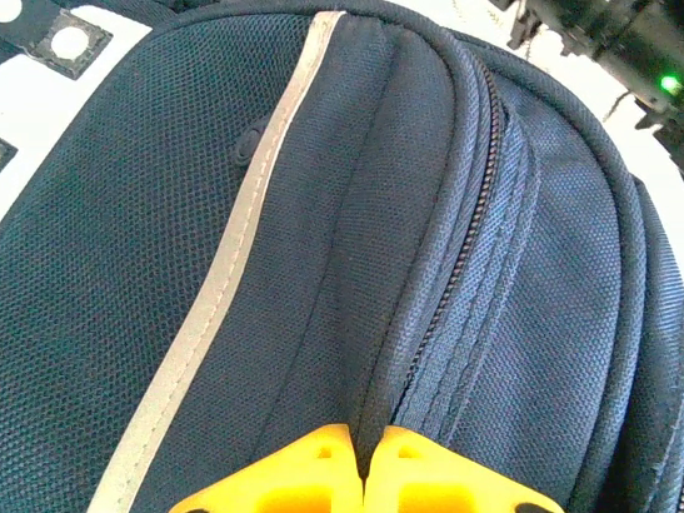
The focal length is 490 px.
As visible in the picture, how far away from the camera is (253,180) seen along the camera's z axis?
0.386 ft

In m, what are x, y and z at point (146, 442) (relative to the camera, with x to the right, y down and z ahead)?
(-0.045, 0.043, 0.111)

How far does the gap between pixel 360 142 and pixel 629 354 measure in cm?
7.4

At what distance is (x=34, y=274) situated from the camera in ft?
0.424

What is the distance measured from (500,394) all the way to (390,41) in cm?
8.4

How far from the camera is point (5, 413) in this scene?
0.118 m

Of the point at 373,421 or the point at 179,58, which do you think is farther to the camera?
the point at 179,58

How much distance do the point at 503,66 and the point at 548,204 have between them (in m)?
0.040

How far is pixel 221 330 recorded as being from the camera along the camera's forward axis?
0.114 metres

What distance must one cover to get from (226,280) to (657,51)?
288 mm

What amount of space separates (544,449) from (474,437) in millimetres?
15

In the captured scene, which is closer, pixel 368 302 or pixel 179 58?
pixel 368 302

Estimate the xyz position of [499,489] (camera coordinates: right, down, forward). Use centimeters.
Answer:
(2.2, 3.2, 6.5)

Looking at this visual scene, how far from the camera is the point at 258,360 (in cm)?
11.1

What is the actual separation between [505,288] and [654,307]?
0.117 feet

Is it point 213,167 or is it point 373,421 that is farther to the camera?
point 213,167

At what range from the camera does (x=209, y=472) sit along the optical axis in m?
0.108

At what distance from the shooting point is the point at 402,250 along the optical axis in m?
0.094

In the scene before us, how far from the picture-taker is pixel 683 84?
0.271 meters

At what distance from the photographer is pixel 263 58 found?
0.423 feet

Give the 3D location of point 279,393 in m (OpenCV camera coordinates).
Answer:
(-0.014, 0.031, 0.108)
